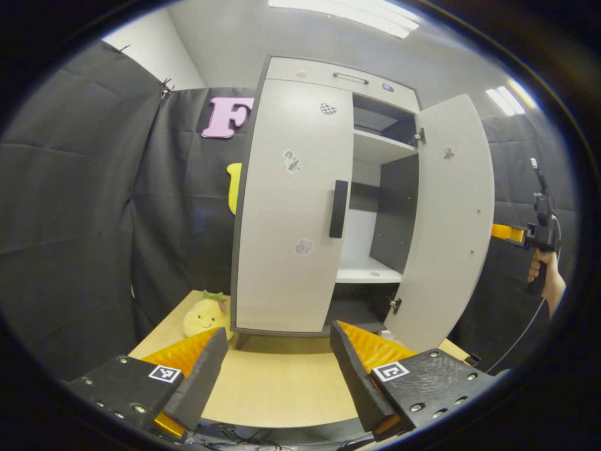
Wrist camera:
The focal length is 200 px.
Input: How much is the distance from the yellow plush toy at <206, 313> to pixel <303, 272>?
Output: ~35.3 cm
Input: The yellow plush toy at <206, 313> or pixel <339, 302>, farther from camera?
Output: My answer is pixel <339, 302>.
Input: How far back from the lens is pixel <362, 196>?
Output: Its depth is about 71.4 cm.
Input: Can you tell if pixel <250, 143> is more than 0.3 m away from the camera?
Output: Yes.
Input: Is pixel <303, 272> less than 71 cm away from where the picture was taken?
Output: Yes.
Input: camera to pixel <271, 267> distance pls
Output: Estimated at 45.8 cm.
